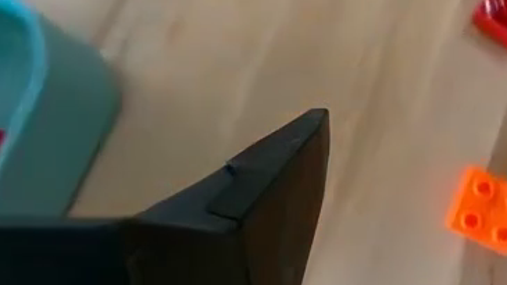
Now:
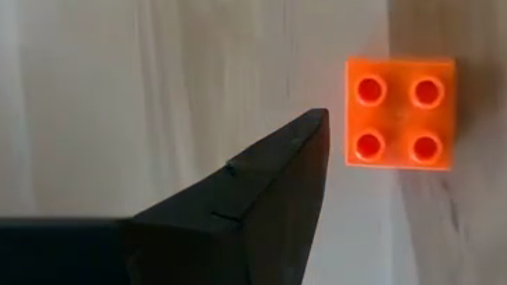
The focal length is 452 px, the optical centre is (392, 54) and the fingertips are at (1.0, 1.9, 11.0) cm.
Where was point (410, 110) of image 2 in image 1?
[503, 209]
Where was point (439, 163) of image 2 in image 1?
out of view
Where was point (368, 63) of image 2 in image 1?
[485, 174]
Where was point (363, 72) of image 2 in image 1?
[482, 177]
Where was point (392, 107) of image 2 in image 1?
[493, 204]
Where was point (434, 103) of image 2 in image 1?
out of view
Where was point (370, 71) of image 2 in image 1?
[487, 178]
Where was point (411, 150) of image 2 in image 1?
[494, 233]
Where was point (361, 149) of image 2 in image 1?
[466, 222]
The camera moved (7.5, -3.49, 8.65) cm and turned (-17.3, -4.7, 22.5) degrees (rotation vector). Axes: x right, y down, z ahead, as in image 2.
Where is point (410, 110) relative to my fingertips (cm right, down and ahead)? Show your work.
Same point in image 1: (503, 209)
Lens distortion: small
With the camera's turn undone = (503, 209) rotated by (17.3, 4.7, -22.5) degrees = (562, 13)
Parallax in x = 562 − 410 = 152 px
Pixels from centre = 562 − 392 = 170 px
Depth = (focal length × move right − pixels from centre × move ahead) / parallax = (452 × 7.5 − 170 × 8.65) / 152 = (3390 − 1470.5) / 152 = 1919.5 / 152 = 12.6 cm
Right of the camera = (x − centre x) × depth / focal length = (410 − 392) × 12.6 / 452 = 0.5 cm
Down from the camera = (y − centre y) × depth / focal length = (110 − 54) × 12.6 / 452 = 1.6 cm
Offset = (right, down, depth) − fingertips = (0.5, 1.6, 12.6) − (1.0, 1.9, 11.0) = (-0.5, -0.3, 1.6) cm
Between the fingers? no
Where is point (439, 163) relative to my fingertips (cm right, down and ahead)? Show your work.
Same point in image 1: out of view, so can't triangulate
Depth ≈ 13.0 cm
Right of the camera = (x − centre x) × depth / focal length = (439 − 392) × 13.0 / 452 = 1.4 cm
Down from the camera = (y − centre y) × depth / focal length = (163 − 54) × 13.0 / 452 = 3.1 cm
Offset = (right, down, depth) − fingertips = (1.4, 3.1, 13.0) − (1.0, 1.9, 11.0) = (0.4, 1.2, 2.0) cm
Between the fingers? no
